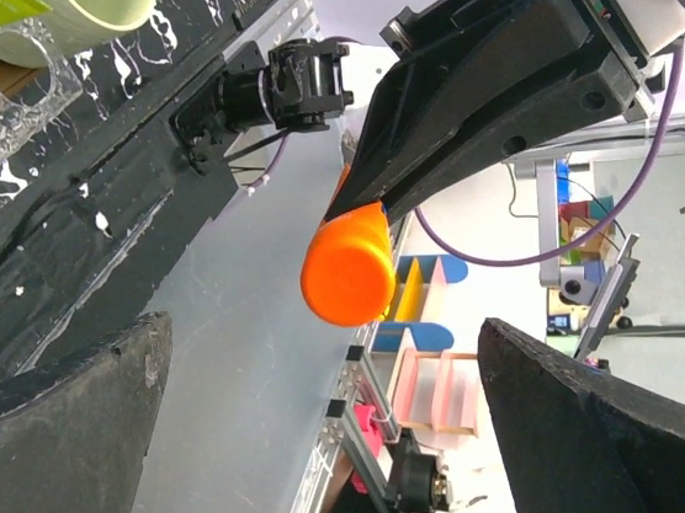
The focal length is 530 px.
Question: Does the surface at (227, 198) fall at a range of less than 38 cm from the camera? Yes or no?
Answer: No

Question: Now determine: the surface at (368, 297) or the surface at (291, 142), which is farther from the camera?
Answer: surface at (291, 142)

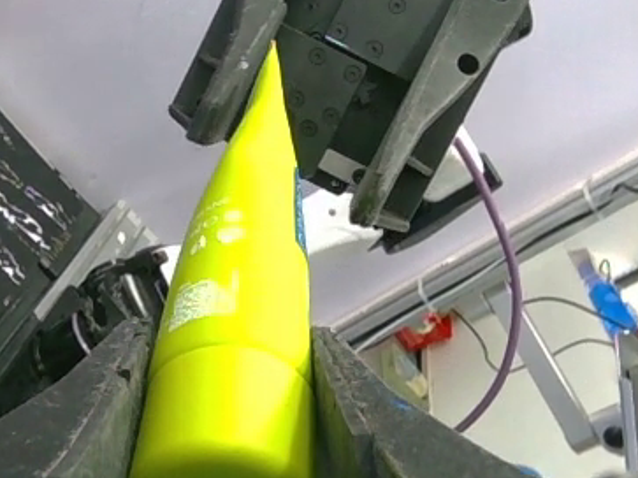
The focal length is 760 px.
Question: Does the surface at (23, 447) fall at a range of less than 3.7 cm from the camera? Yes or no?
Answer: No

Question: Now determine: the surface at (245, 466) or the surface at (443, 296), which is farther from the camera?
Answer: surface at (443, 296)

